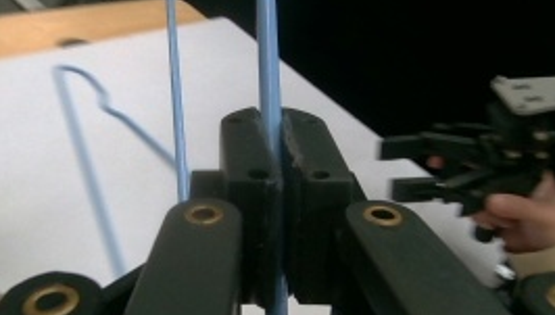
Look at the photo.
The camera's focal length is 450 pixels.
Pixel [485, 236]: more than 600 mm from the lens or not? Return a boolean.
false
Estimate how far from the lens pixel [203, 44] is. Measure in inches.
24.2 in
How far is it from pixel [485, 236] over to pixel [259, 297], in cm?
42.7 cm
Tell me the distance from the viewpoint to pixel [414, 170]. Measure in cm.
60.1 cm
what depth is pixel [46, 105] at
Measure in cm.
40.6 cm
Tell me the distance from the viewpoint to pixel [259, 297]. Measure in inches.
3.7 in
